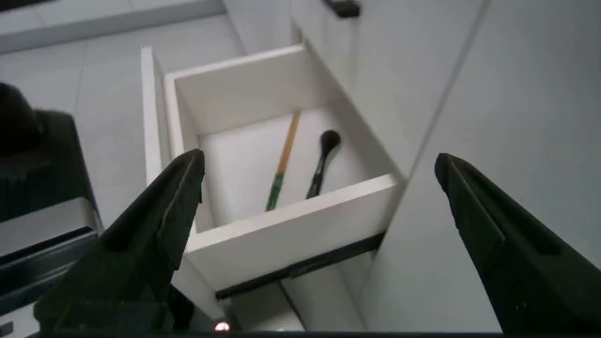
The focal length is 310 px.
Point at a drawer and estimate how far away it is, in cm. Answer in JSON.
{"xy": [220, 106], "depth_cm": 57.0}
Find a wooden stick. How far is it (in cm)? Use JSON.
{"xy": [278, 179], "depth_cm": 53.1}
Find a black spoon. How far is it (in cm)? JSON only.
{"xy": [331, 137], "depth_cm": 57.4}
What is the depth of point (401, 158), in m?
0.327
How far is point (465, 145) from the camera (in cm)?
23.9
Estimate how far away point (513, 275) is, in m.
0.080
